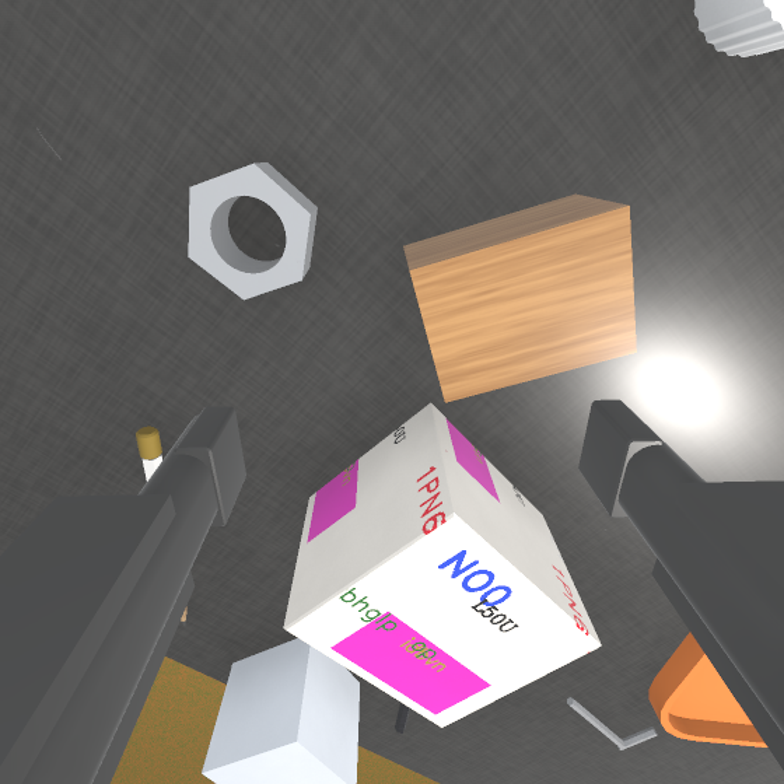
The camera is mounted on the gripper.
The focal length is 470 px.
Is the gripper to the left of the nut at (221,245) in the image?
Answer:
no
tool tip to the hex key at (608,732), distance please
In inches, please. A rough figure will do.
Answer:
13
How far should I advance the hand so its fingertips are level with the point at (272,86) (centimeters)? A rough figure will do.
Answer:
6
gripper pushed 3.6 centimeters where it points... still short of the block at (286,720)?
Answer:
no
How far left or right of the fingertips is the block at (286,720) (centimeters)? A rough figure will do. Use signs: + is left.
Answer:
6
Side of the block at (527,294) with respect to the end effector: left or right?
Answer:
right
